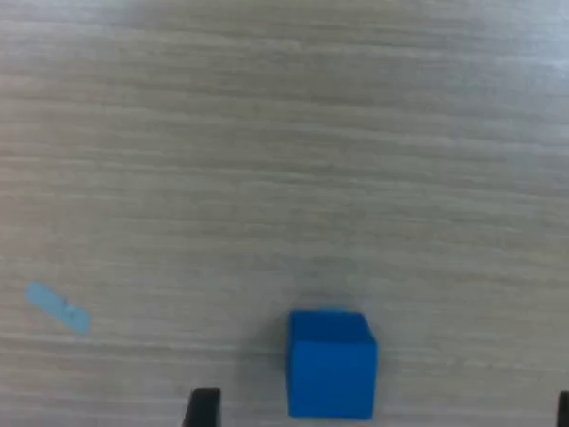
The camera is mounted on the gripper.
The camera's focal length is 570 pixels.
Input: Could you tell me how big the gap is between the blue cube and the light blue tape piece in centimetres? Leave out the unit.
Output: 6.7
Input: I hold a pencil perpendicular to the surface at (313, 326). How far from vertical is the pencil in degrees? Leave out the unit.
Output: 88
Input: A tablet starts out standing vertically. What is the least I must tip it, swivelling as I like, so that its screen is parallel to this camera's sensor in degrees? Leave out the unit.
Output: 77
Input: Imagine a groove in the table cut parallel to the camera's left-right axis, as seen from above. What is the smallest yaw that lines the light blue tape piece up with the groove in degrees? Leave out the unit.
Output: 36
